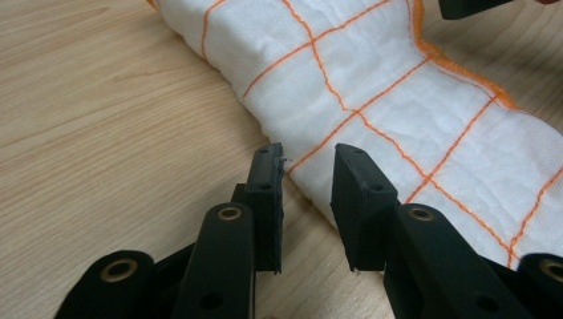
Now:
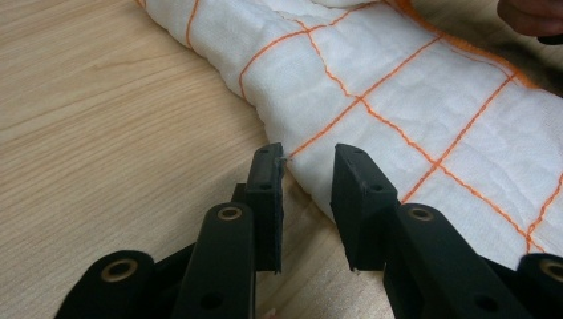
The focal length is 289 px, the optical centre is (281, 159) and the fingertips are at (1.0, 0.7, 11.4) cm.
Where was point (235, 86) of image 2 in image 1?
[244, 97]
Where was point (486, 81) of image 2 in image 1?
[471, 102]
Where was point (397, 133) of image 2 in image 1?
[393, 146]
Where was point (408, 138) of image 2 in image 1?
[403, 152]
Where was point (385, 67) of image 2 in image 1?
[379, 86]
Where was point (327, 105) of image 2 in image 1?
[324, 118]
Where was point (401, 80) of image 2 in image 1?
[394, 98]
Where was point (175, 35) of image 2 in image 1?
[192, 45]
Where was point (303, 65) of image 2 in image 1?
[306, 77]
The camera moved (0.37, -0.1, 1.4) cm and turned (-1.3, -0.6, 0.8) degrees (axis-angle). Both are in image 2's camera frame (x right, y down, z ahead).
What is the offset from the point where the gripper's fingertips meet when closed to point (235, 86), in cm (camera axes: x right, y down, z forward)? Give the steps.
Same point in image 1: (244, 97)
Lens distortion: small
With the camera's turn undone = (244, 97) rotated by (1.3, 0.6, -0.8) degrees = (246, 91)
Disparity in x = 246 - 235 = 11 px
Pixels from centre = 246 - 281 = -35 px
Depth = (focal length * move right - pixels from centre * move ahead) / disparity = (289 * 0.37 - (-35) * 1.4) / 11 = (106.93 - (-49)) / 11 = 155.93 / 11 = 14.2 cm
Right of the camera = (x - centre x) * depth / focal length = (235 - 281) * 14.2 / 289 = -2.3 cm
Down from the camera = (y - centre y) * depth / focal length = (86 - 159) * 14.2 / 289 = -3.6 cm
Offset = (right, down, depth) - fingertips = (-2.3, -3.6, 14.2) - (1.0, 0.7, 11.4) = (-3.3, -4.3, 2.8) cm
Would the fingertips close on that exact spot? no
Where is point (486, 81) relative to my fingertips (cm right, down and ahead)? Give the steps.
Same point in image 1: (471, 102)
Lens distortion: small
With the camera's turn undone = (471, 102) rotated by (1.3, 0.6, -0.8) degrees = (475, 92)
Disparity in x = 475 - 486 = -11 px
Pixels from centre = 475 - 281 = 194 px
Depth = (focal length * move right - pixels from centre * move ahead) / disparity = (289 * 0.37 - 194 * 1.4) / (-11) = (106.93 - 271.6) / (-11) = -164.67 / (-11) = 15.0 cm
Right of the camera: about 10.8 cm
Down from the camera: about -4.1 cm
Offset = (right, down, depth) - fingertips = (10.8, -4.1, 15.0) - (1.0, 0.7, 11.4) = (9.8, -4.8, 3.6) cm
Would the fingertips close on that exact spot? no
